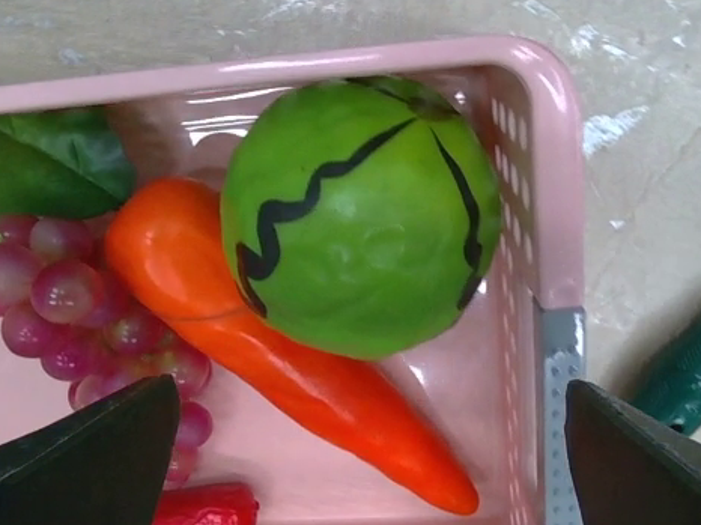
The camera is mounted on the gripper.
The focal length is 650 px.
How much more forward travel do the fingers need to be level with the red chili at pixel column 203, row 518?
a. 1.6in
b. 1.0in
b
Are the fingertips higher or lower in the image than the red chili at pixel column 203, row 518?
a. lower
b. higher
b
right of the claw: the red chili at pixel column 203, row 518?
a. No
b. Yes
a
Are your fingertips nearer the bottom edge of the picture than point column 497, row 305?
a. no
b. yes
b
